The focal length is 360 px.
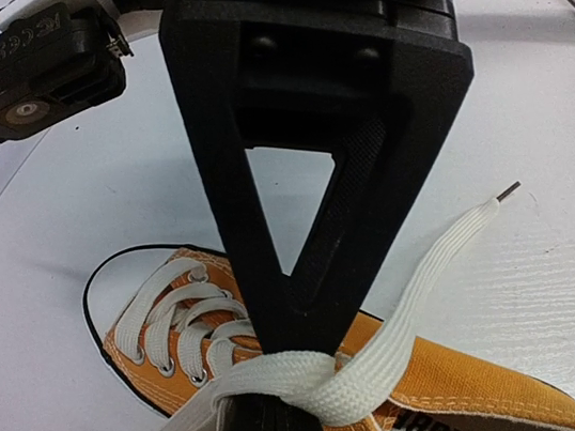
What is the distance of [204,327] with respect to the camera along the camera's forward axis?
0.132 m

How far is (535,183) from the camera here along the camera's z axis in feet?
0.600

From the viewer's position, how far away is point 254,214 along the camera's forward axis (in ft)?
0.236

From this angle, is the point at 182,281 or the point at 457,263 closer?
the point at 182,281

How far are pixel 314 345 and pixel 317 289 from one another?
0.015 meters

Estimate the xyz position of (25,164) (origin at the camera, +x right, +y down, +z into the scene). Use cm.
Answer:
(-35.7, -6.5, 40.3)

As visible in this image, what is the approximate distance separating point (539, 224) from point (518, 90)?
0.420ft

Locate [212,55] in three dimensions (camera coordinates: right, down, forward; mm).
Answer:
(-14, -29, 60)

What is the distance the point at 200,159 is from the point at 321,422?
0.206 ft

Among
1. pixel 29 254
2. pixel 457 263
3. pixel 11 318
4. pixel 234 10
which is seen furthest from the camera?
pixel 29 254

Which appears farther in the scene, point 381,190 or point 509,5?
point 509,5

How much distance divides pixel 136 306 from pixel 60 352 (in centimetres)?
12.4

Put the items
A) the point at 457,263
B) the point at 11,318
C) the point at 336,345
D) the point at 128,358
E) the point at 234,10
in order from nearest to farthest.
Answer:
the point at 234,10 → the point at 336,345 → the point at 128,358 → the point at 457,263 → the point at 11,318

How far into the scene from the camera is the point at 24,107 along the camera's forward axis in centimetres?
8.6

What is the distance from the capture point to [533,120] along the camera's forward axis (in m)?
0.211

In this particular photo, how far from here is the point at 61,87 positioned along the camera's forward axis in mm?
85

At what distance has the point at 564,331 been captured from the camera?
0.131 m

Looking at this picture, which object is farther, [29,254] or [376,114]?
[29,254]

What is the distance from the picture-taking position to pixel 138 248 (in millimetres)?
186

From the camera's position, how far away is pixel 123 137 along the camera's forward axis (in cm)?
34.9

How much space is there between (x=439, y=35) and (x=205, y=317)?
123mm

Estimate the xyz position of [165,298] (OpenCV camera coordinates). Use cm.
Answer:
(-5.0, 3.5, 14.2)

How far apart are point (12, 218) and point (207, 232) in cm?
27.1
